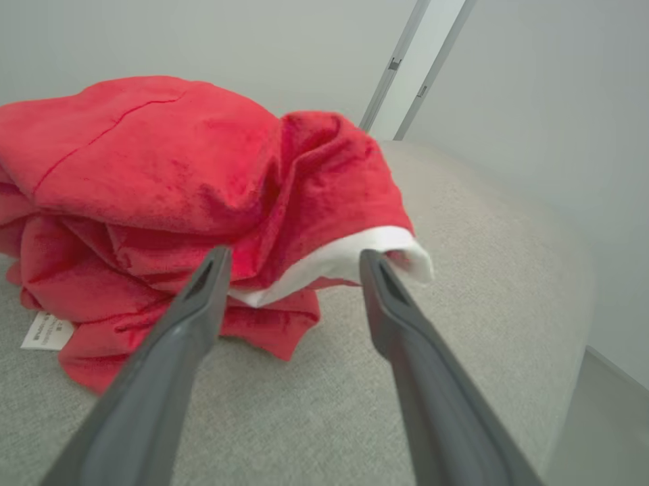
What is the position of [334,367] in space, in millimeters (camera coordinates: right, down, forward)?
(6, 76, 202)

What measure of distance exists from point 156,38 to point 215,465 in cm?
67.9

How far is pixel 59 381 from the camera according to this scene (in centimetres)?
14.4

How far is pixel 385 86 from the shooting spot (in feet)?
3.635

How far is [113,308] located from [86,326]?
1.5 centimetres

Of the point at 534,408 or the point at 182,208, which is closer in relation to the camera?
the point at 182,208

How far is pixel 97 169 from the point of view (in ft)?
0.382

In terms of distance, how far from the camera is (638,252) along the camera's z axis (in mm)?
681

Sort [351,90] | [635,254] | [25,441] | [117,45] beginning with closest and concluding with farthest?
[25,441] < [117,45] < [635,254] < [351,90]

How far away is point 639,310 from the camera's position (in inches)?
27.52

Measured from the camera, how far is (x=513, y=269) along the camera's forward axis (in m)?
0.398

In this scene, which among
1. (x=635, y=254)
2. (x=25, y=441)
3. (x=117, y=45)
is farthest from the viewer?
(x=635, y=254)

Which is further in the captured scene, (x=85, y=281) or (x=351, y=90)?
(x=351, y=90)

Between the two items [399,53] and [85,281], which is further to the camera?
[399,53]

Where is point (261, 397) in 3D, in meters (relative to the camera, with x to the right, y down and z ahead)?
(-0.033, 0.082, 0.171)

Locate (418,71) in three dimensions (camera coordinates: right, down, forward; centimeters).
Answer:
(28.9, -53.3, 103.6)

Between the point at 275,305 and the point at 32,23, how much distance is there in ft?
1.949

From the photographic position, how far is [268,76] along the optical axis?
0.780 metres

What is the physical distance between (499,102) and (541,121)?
108 millimetres

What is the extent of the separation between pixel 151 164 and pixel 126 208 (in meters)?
0.022

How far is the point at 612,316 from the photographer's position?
73.6 centimetres

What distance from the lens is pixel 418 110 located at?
3.375 ft

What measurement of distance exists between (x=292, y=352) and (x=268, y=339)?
1.7 centimetres
